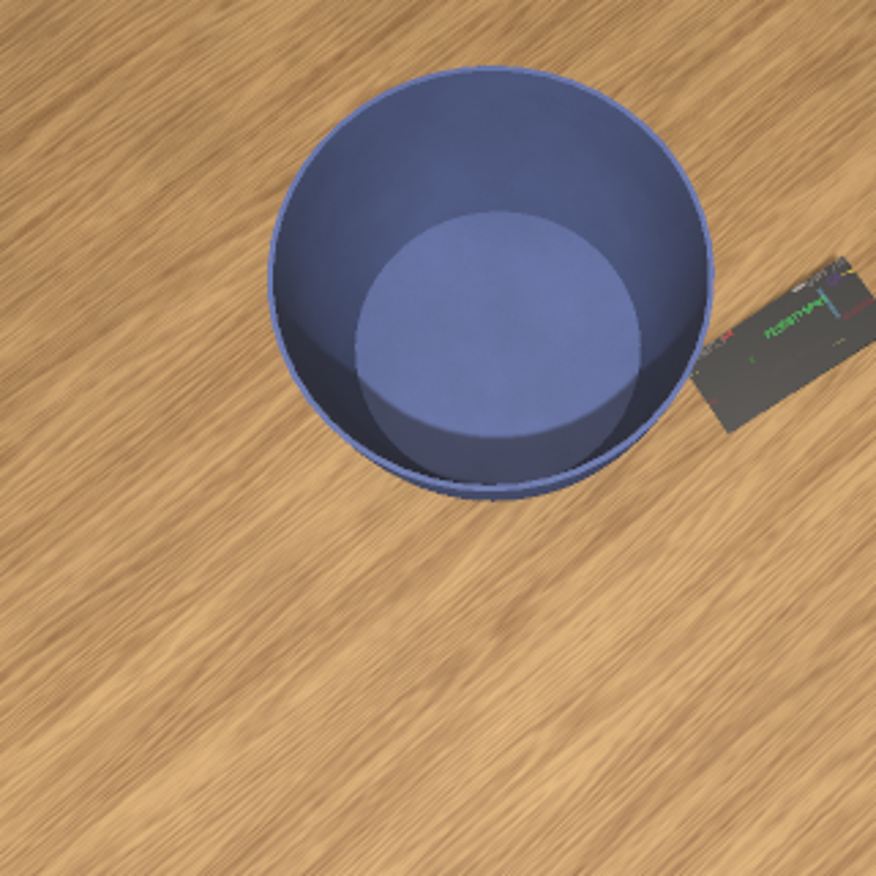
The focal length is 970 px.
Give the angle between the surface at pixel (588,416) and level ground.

0°.

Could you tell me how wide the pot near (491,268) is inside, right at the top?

6.4 inches.

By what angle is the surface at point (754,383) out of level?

12°.

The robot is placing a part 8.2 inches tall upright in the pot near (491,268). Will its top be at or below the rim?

No.

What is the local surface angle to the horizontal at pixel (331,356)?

80°.

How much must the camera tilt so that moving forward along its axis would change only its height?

11°.

